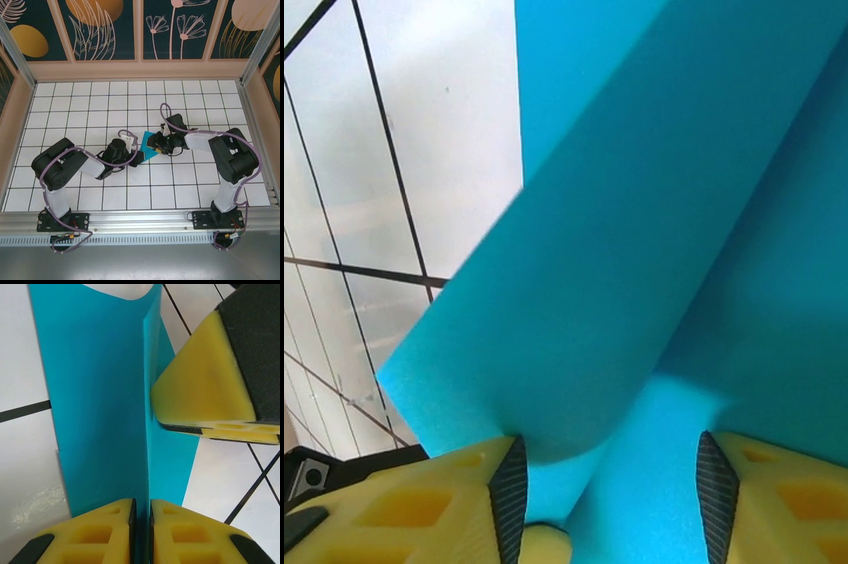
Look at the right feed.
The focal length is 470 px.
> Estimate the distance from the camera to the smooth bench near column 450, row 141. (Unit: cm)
13.6cm
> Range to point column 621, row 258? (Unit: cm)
7.8cm
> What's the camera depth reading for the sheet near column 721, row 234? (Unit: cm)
7.5cm
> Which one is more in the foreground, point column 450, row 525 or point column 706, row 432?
Point column 450, row 525
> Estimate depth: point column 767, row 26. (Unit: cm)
6.0cm
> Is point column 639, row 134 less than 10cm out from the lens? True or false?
True
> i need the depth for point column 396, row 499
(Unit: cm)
7.2cm
